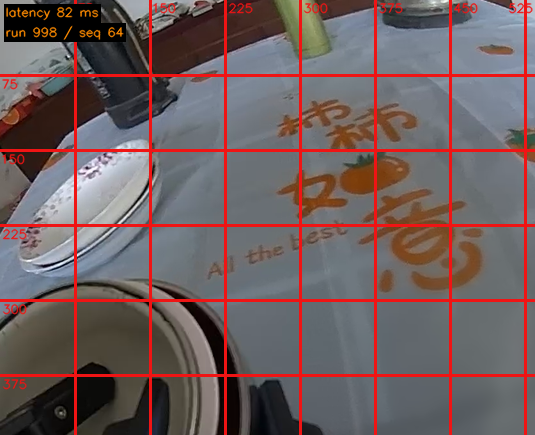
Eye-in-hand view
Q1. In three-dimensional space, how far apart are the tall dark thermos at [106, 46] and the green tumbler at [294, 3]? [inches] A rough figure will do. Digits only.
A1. 12

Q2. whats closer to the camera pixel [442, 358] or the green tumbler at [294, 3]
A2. pixel [442, 358]

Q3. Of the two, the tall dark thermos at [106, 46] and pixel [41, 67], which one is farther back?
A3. pixel [41, 67]

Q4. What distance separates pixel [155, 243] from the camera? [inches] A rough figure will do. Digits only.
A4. 13

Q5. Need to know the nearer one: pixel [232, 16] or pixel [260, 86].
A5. pixel [260, 86]

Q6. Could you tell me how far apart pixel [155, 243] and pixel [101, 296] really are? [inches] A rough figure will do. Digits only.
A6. 8

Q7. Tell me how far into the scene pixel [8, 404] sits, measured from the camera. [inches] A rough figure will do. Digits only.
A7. 5

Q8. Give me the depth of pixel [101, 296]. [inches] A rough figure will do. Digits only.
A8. 5

